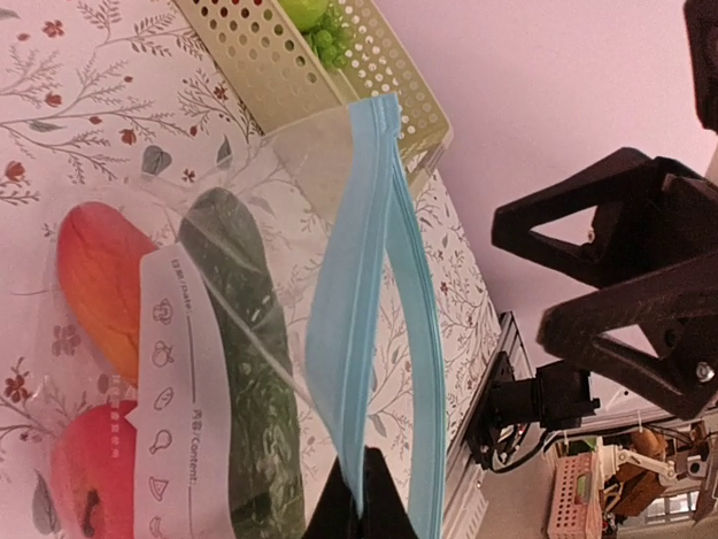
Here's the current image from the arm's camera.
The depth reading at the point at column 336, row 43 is 0.372 metres.
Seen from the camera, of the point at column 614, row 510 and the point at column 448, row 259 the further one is the point at column 614, row 510.
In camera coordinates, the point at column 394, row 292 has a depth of 0.394 metres.
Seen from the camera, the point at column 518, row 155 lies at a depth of 0.575 metres.
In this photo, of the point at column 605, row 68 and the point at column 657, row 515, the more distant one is the point at column 657, row 515.
